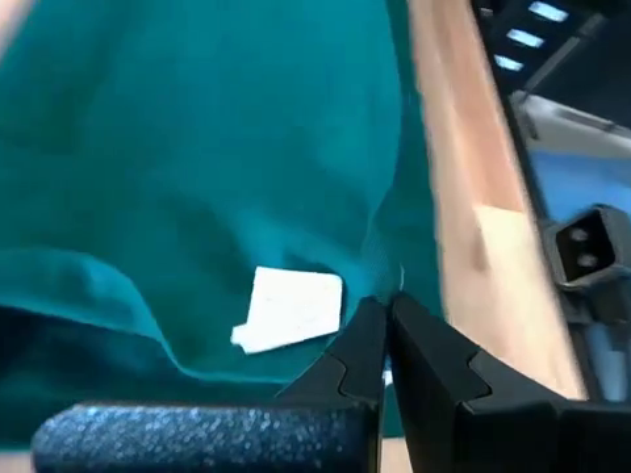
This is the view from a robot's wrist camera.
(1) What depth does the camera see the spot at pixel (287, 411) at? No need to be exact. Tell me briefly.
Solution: Looks like 0.03 metres.
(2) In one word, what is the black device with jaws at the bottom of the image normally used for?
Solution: Gripping
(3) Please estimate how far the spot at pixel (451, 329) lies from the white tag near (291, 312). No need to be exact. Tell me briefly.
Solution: roughly 0.14 metres
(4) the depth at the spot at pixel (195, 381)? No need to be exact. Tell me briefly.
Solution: That's 0.18 metres.
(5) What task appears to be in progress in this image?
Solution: Grasping or handling a cloth.
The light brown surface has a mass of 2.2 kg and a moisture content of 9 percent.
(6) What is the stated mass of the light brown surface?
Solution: The stated mass of the light brown surface is 2.2 kg.
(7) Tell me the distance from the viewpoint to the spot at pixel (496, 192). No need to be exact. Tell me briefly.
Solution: 0.31 metres from the camera.
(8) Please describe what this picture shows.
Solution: A black robotic gripper is positioned at a piece of teal fabric that bears a white tag.
